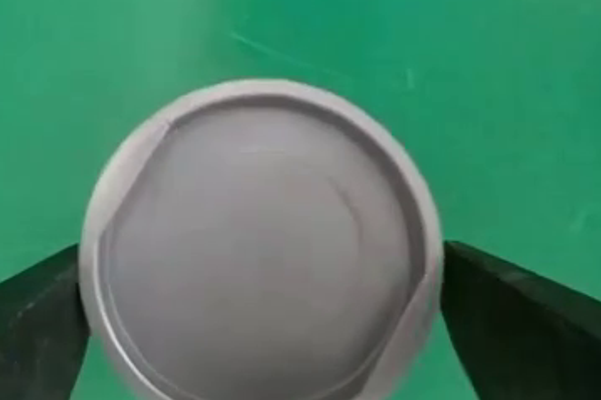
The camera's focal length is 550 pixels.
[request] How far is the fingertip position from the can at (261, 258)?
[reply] approx 0.9 centimeters
